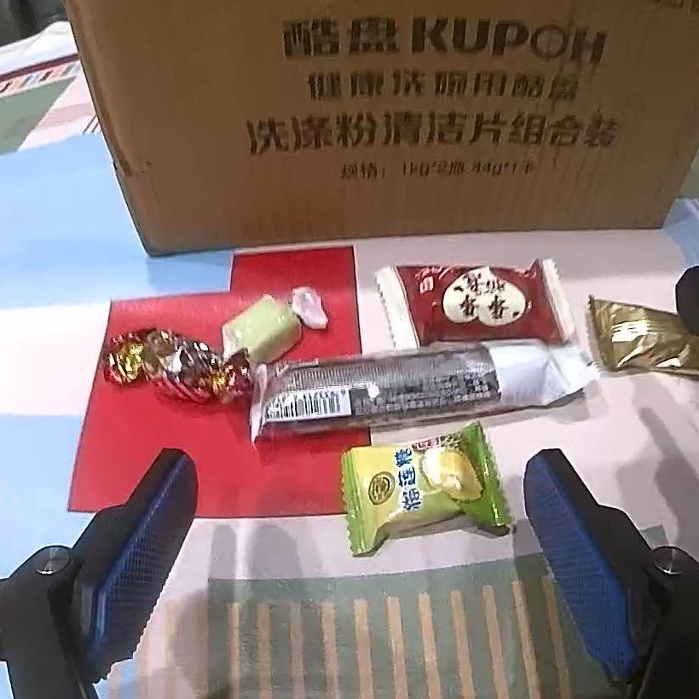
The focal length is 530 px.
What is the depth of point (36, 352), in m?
0.176
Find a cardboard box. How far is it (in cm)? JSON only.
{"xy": [321, 40], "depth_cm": 13.9}
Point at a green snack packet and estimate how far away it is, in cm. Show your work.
Location: (397, 490)
Opposite edges: (344, 502), (498, 473)
Apparent size = sqrt((498 - 344)^2 + (502 - 473)^2) = 157 px
Actual size: about 4.3 cm
Depth = focal length * actual size / apparent size = 530 * 4.3 / 157 = 14.5 cm
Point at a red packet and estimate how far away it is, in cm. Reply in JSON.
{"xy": [430, 302], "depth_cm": 16.8}
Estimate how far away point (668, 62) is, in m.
0.144
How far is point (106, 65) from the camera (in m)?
0.135
